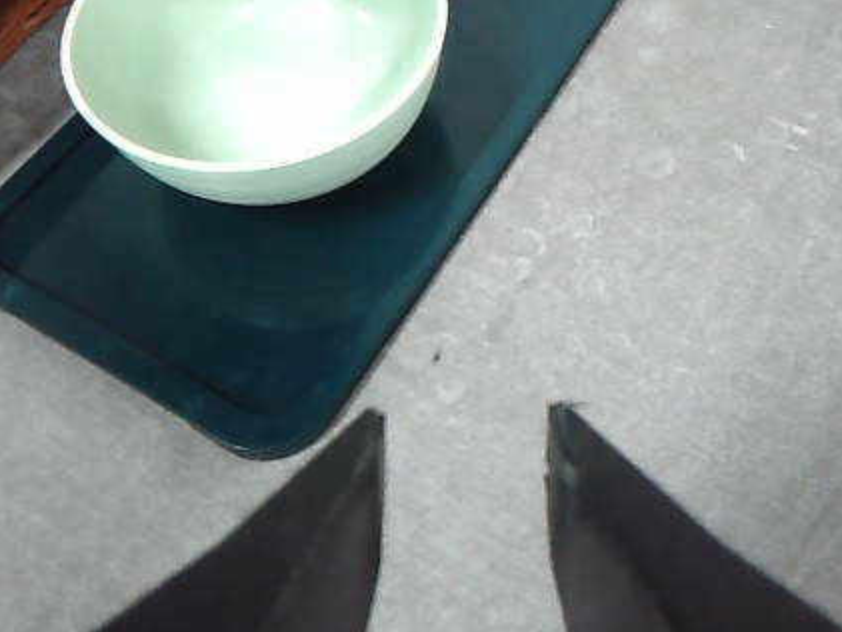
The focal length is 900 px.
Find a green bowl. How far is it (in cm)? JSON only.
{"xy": [257, 71], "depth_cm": 36.9}
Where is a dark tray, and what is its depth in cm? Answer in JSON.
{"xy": [249, 317], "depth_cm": 32.0}
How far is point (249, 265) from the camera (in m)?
0.332
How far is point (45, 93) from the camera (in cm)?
38.4
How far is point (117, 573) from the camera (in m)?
0.280
